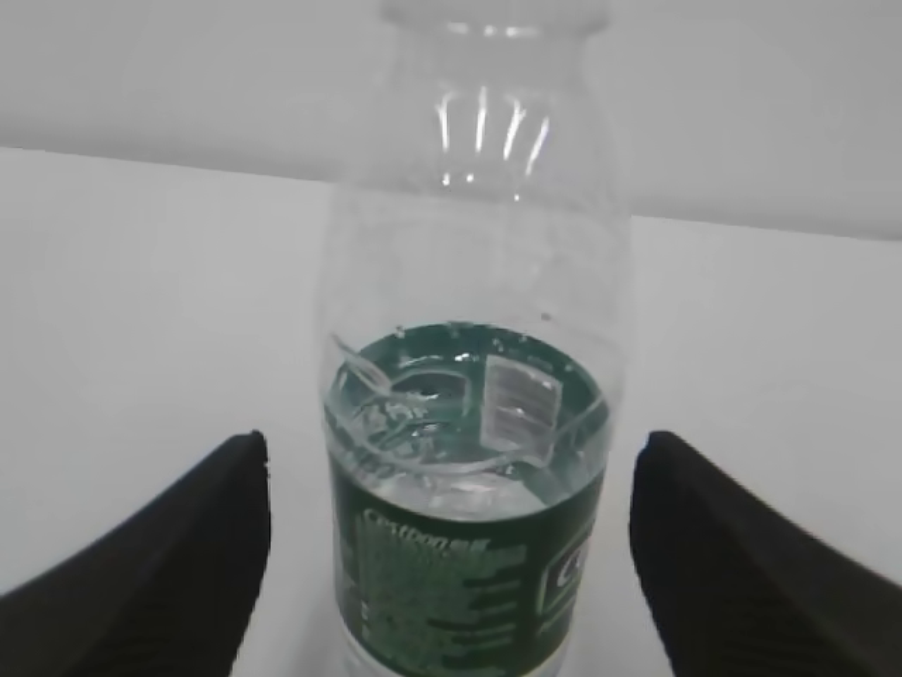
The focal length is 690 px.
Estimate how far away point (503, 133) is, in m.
0.408
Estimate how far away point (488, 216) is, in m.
0.391
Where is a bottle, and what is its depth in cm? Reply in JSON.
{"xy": [474, 282], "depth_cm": 33.4}
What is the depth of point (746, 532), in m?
0.085
